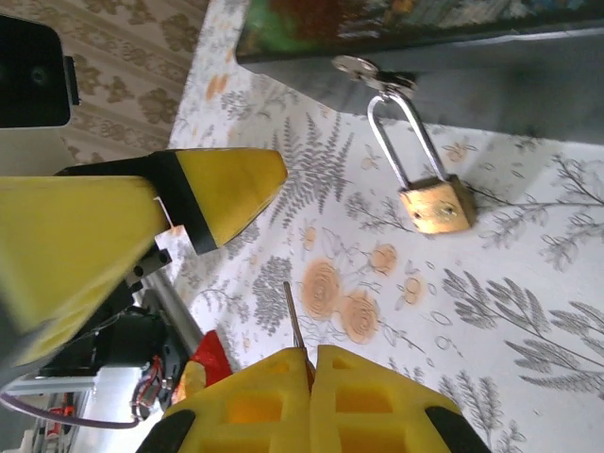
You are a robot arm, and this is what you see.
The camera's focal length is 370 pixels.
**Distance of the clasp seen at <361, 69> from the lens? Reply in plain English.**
From the lens, the clasp seen at <361, 69> is about 0.144 metres away.

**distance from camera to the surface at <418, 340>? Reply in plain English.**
The range from the camera to the surface at <418, 340> is 0.186 metres.

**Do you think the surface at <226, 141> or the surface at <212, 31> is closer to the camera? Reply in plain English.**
Of the surface at <226, 141> and the surface at <212, 31>, the camera is closer to the surface at <226, 141>.

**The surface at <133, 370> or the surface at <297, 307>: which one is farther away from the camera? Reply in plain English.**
Out of the surface at <133, 370> and the surface at <297, 307>, the one further from the camera is the surface at <133, 370>.

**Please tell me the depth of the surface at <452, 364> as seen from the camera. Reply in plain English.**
The depth of the surface at <452, 364> is 0.169 metres.

